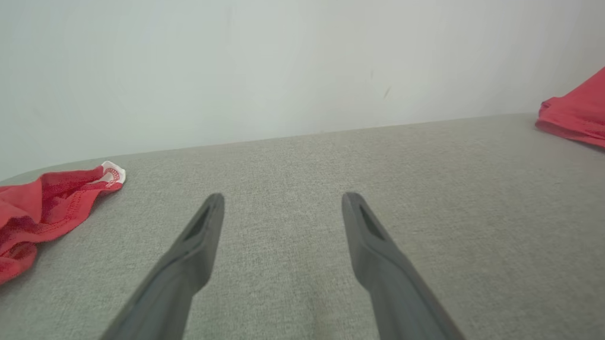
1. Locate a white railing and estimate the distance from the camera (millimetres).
The camera can't see the white railing from here.
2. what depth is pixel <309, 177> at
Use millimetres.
~262 millimetres
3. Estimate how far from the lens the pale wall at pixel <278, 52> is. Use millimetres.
~472 millimetres
